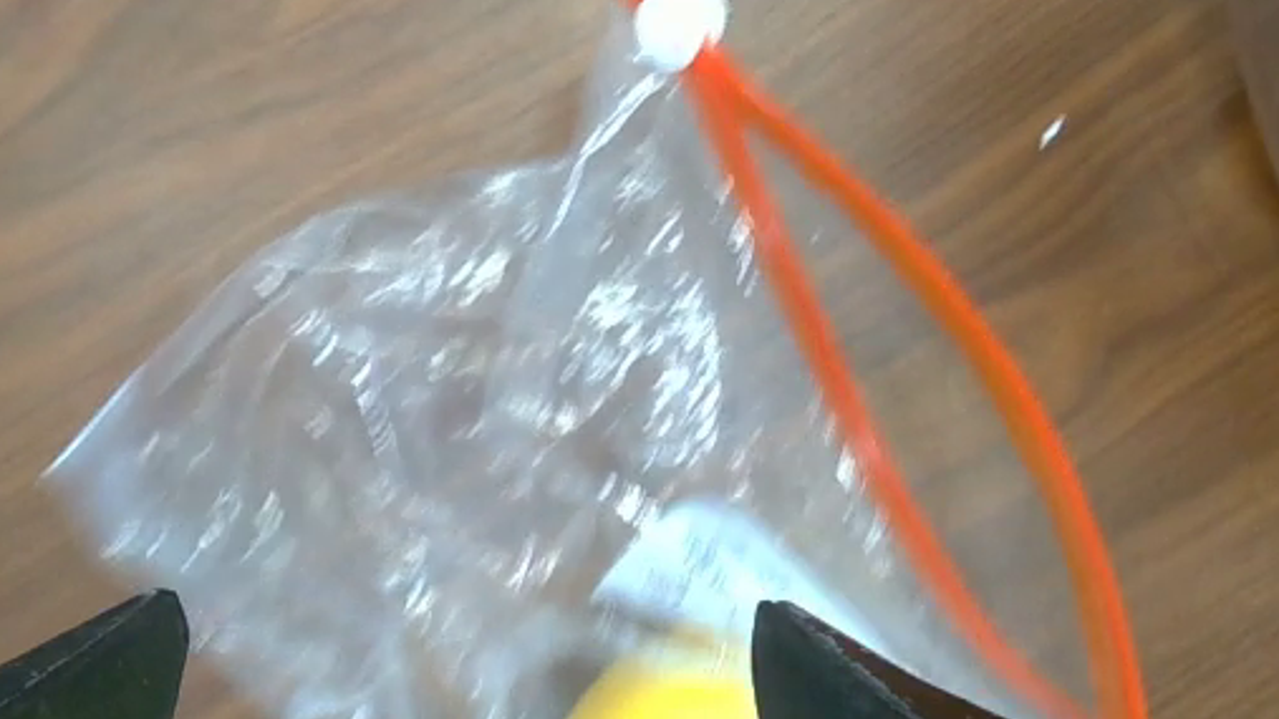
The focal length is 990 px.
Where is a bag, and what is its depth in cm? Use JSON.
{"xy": [478, 465], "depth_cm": 29.2}
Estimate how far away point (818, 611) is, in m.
0.309
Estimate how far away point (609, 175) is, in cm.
27.6
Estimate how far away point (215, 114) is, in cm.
26.7
